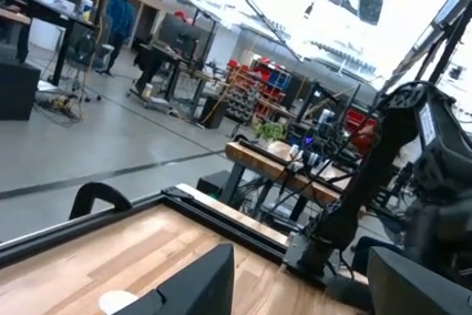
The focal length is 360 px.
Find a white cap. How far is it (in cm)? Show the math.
Location: (114, 300)
Opposite edges: (99, 308), (130, 292)
Size in pixels = sqrt((130 - 99)^2 + (308 - 292)^2) = 35 px
Physical size: about 3.8 cm
Distance from the camera = focal length * physical size / size in pixels = 360 * 3.8 / 35 = 39.1 cm
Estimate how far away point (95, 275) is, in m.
0.508
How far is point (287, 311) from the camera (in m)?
0.634
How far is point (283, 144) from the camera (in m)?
2.327
